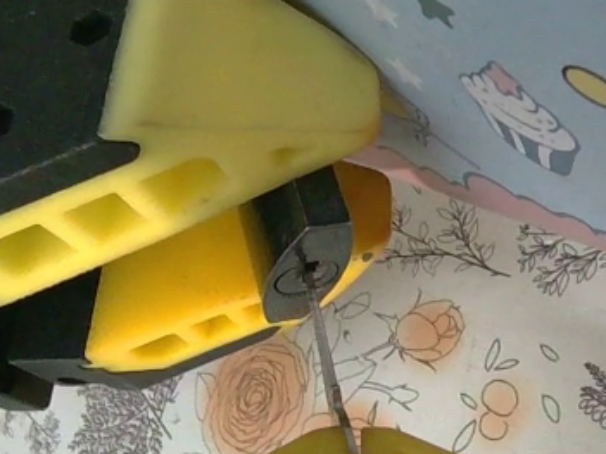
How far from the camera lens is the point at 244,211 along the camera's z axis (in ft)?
0.382

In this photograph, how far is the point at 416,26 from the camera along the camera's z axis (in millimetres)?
82

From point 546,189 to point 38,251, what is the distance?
70 millimetres

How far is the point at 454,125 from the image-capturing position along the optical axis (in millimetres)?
96

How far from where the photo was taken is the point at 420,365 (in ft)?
0.546

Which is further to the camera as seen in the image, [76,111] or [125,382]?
[125,382]

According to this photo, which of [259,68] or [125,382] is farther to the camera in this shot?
[125,382]

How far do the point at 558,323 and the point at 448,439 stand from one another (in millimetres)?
36

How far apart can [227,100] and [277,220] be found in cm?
2.6

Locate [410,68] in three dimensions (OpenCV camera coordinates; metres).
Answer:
(0.015, -0.022, 0.092)

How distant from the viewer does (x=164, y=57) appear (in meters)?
0.084

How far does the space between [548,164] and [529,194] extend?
0.012 m

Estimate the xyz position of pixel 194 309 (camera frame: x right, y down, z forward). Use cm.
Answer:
(-1.9, 1.4, 12.1)

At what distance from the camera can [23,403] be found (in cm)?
13.9

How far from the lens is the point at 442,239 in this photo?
0.178 metres

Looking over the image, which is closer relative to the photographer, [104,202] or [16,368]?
[104,202]

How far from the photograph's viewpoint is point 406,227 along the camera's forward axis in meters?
0.188

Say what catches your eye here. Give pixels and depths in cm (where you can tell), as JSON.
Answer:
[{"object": "key", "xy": [327, 375]}, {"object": "small dark padlock", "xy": [308, 249], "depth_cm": 10.8}]
